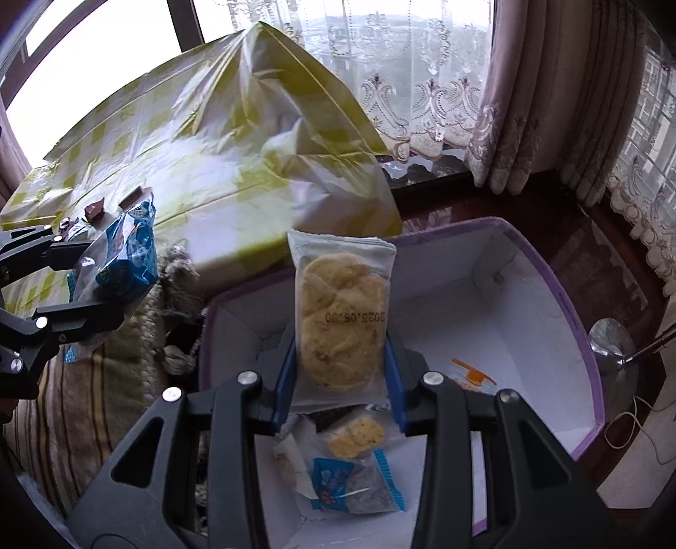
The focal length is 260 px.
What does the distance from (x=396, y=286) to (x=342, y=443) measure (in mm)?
181

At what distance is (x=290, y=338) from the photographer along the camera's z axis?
0.11 metres

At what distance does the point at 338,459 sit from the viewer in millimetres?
210

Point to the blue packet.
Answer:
(126, 254)

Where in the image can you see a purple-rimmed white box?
[592, 380]

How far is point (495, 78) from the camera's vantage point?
590mm

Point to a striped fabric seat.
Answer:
(84,401)

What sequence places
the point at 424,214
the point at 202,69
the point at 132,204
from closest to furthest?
the point at 132,204 → the point at 202,69 → the point at 424,214

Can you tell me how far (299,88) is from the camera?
10.07 inches

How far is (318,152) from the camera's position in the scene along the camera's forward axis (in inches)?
9.59

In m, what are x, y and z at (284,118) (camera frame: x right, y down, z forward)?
(-0.061, -0.154, 0.241)

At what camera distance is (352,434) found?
0.22 metres

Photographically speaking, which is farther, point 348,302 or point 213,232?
point 213,232

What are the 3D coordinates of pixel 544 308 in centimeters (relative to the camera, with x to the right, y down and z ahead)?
(20.2, 4.5, 20.0)

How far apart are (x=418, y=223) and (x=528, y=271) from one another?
0.82 meters

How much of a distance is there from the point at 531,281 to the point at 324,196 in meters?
0.22

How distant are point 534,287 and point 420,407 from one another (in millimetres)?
222

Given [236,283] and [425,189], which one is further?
[425,189]

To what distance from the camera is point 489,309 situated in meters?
0.29

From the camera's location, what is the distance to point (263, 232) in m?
0.21
